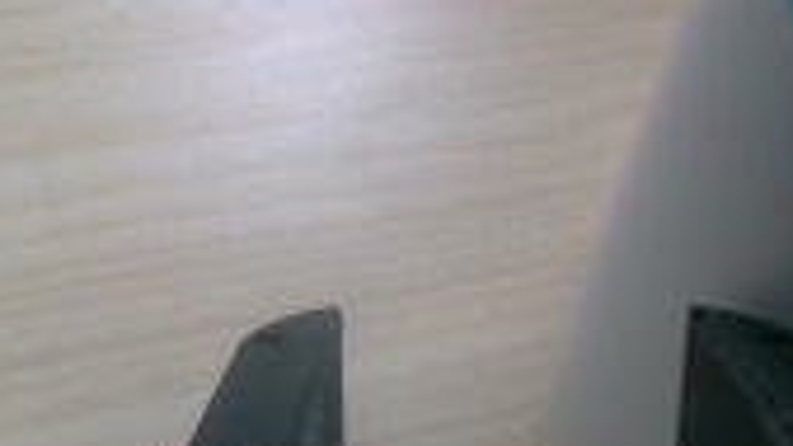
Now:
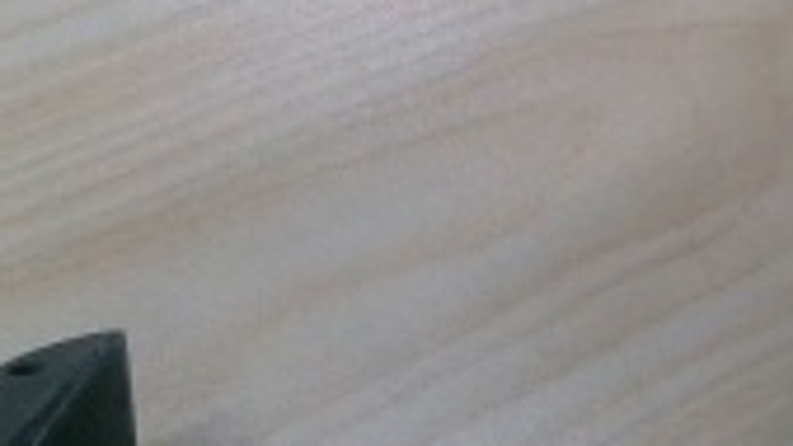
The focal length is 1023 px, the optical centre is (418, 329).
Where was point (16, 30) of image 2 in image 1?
out of view
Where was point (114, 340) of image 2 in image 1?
on the gripper
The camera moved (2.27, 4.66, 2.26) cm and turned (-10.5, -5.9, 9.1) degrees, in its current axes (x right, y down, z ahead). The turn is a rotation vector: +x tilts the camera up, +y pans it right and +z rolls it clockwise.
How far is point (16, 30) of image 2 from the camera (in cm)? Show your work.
Same point in image 1: out of view, so can't triangulate
Depth ~ 14.5 cm
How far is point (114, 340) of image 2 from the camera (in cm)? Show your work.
Same point in image 1: it moves with the camera, so can't triangulate
Depth ~ 9.2 cm
